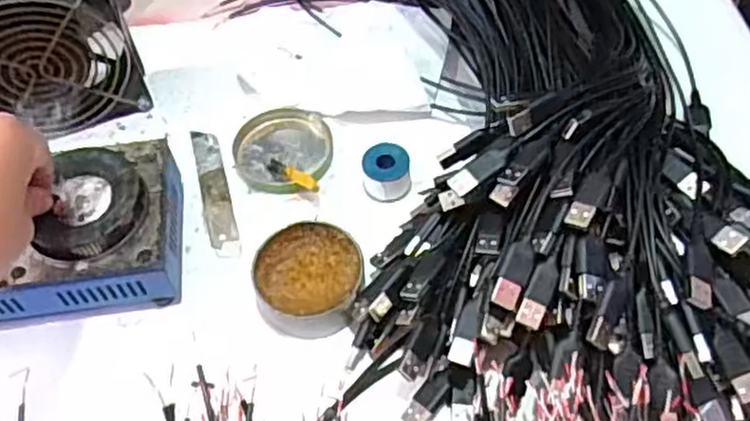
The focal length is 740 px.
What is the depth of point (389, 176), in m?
0.463
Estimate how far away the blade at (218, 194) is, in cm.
48.7
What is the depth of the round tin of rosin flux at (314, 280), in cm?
43.6
